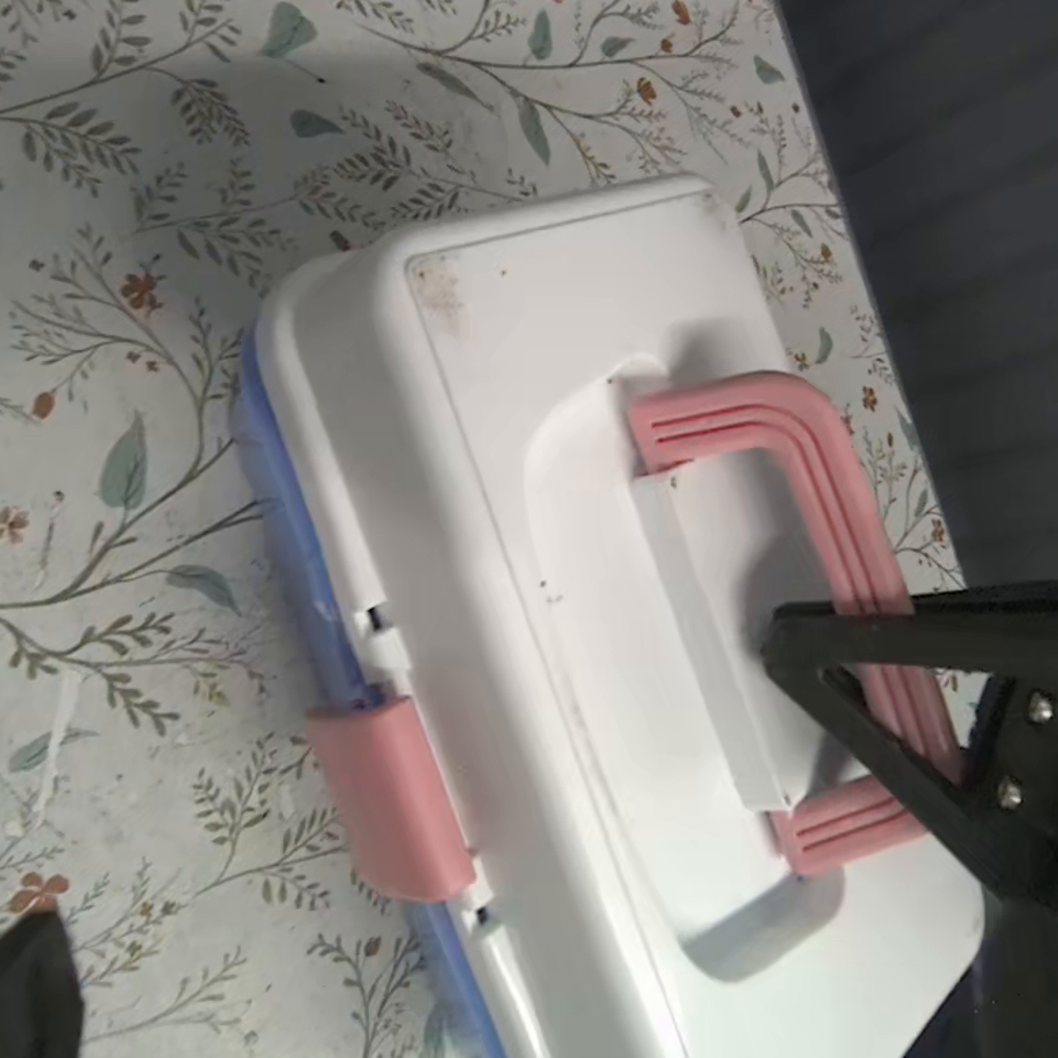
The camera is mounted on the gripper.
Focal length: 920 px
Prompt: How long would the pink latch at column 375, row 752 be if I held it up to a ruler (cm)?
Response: It comes to about 4.7 cm.

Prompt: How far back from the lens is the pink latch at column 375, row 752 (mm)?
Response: Its depth is about 222 mm.

